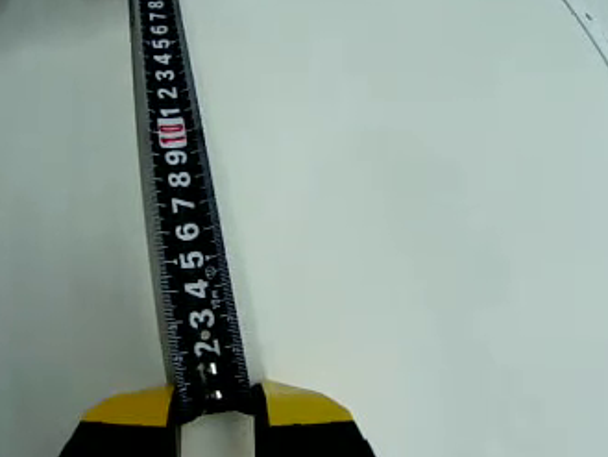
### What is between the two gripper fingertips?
The end of a measuring tape is between the two fingertips.

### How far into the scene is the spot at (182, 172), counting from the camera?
13.3 centimeters

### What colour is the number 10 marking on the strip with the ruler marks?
The number 10 marking is red and white.

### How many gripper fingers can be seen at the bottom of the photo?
Two gripper fingers can be seen.

